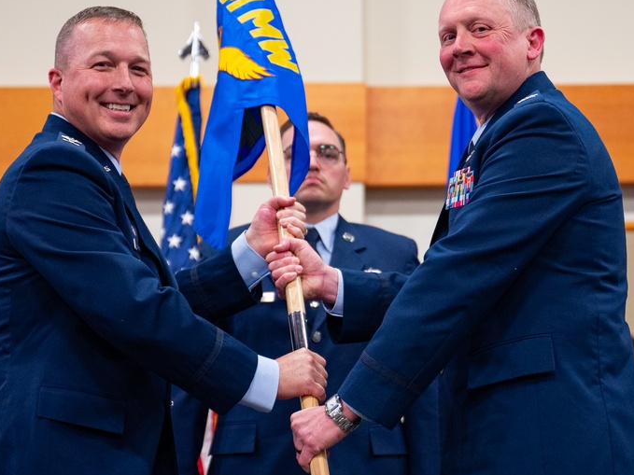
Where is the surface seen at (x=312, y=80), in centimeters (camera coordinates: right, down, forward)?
(-2, -76, 464)

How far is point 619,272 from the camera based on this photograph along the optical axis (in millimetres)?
2006

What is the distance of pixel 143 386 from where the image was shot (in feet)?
6.86

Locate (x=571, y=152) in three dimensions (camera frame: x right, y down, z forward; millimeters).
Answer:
(537, -179, 2012)

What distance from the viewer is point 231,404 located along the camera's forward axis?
2183 mm

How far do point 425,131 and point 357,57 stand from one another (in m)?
0.49

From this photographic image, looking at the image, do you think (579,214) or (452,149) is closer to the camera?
(579,214)

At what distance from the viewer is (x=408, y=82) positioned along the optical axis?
4880 millimetres

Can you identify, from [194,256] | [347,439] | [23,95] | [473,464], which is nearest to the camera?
[473,464]

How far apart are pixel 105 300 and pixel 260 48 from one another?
1196mm

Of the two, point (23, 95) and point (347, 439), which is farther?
point (23, 95)

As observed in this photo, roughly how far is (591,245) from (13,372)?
3.98 ft

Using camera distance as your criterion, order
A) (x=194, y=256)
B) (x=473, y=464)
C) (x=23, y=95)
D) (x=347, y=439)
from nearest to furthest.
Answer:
1. (x=473, y=464)
2. (x=347, y=439)
3. (x=194, y=256)
4. (x=23, y=95)

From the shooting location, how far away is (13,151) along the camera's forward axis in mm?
4700

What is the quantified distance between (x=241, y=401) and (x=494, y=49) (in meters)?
1.02

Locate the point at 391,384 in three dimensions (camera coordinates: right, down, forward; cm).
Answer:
(16, 32, 205)

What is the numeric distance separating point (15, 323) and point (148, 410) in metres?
0.34

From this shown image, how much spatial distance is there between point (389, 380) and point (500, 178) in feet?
1.62

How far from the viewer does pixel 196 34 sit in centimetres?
405

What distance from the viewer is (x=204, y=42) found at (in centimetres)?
474

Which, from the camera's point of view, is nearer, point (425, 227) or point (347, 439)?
point (347, 439)

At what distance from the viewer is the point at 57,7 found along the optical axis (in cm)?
490

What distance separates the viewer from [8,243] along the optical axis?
202 cm
